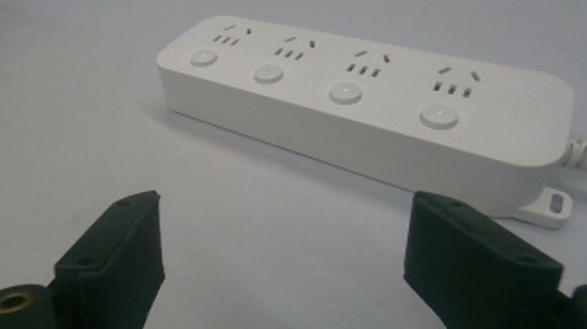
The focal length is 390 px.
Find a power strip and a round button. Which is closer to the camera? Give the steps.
Power strip: at (445, 125), depth ≈ 15.6 cm
Round button: at (345, 91), depth ≈ 17.9 cm
Depths: 15.6 < 17.9
Answer: power strip
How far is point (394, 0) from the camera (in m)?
0.305
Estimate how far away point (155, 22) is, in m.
0.327
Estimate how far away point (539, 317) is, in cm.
6.8
